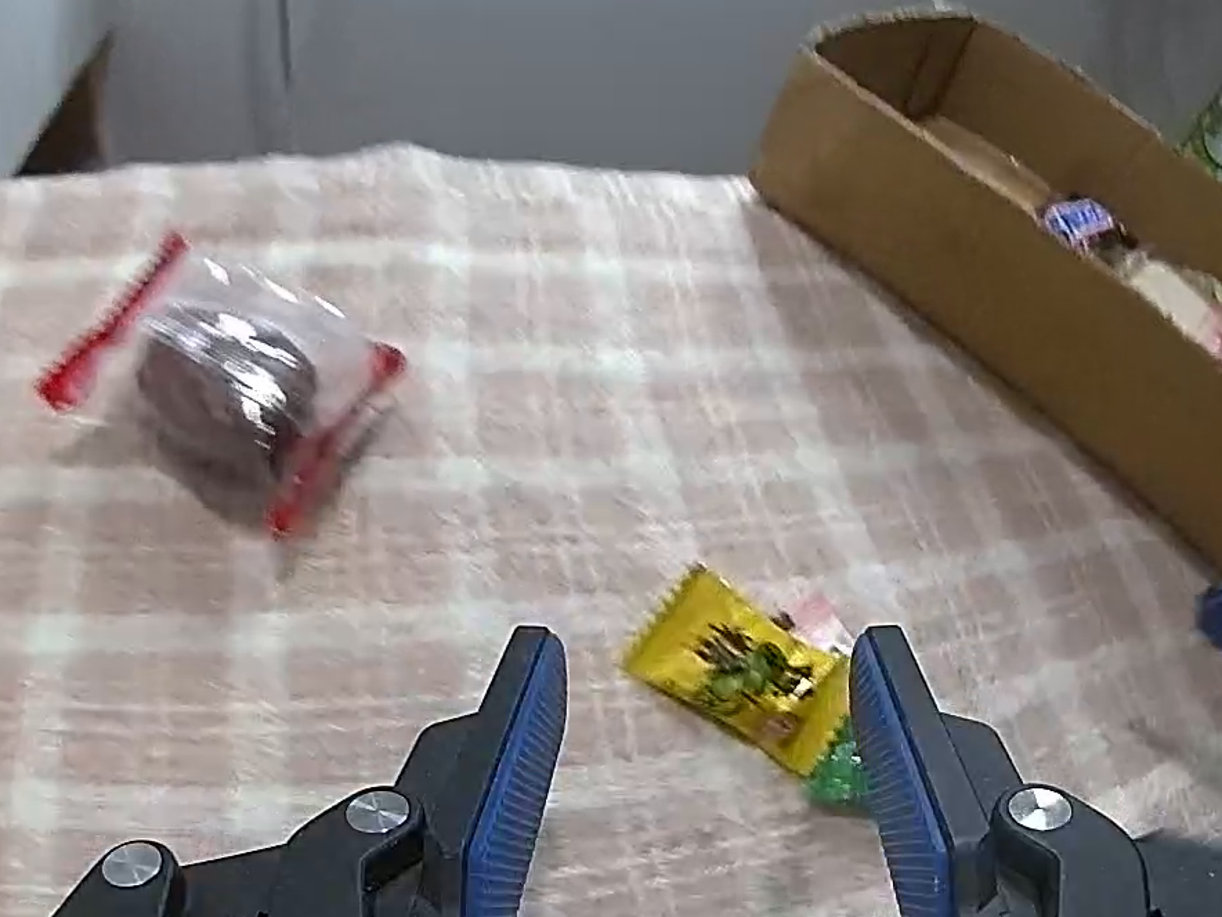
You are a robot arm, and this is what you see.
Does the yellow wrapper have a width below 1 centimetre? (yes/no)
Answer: no
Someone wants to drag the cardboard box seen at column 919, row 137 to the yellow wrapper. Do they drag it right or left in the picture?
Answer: left
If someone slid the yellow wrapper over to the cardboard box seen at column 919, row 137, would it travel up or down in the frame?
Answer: up
